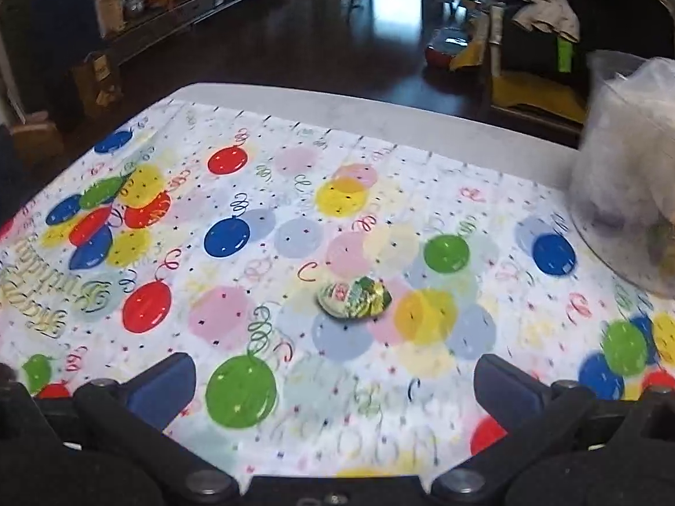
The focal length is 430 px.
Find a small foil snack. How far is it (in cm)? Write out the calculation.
Pixel: (355, 297)
Opposite edges: (317, 301), (390, 295)
Apparent span = √((390 − 317)² + (301 − 295)²) = 73 px
Real span ≈ 5.1 cm
Distance = focal length × real span ÷ apparent span = 430 × 5.1 ÷ 73 = 30.0 cm
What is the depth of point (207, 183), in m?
0.401
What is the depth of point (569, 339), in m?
0.284
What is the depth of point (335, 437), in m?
0.240
